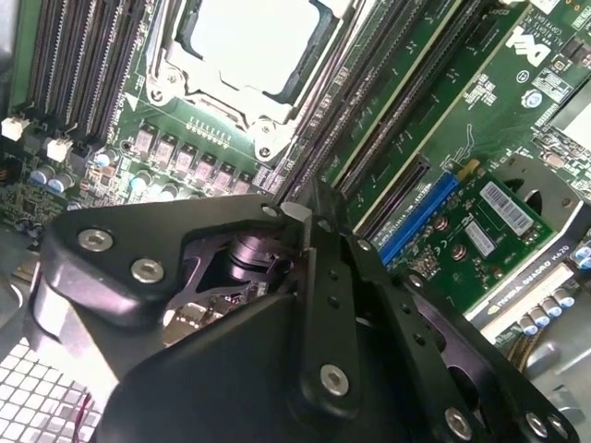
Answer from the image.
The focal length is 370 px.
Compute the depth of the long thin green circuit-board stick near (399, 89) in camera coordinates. 15.9 cm
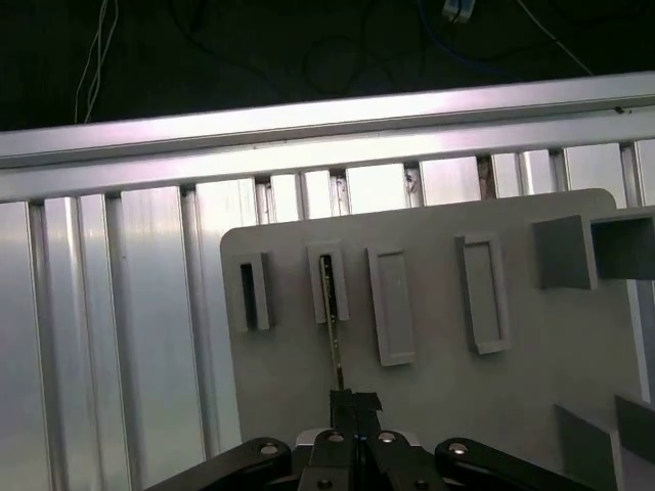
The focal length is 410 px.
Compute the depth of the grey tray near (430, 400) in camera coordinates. 20.5 cm
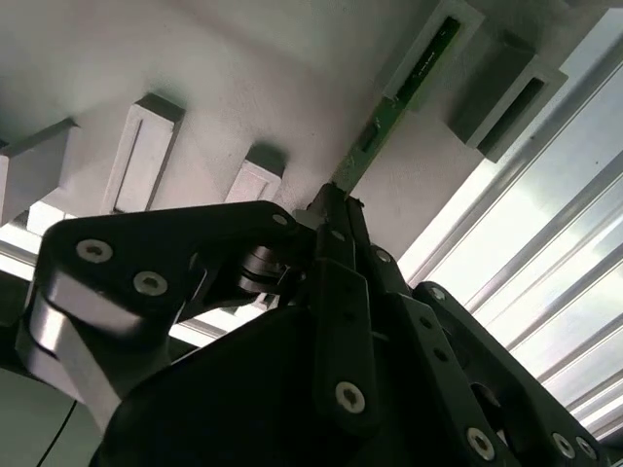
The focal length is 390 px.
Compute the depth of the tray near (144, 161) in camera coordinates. 16.1 cm
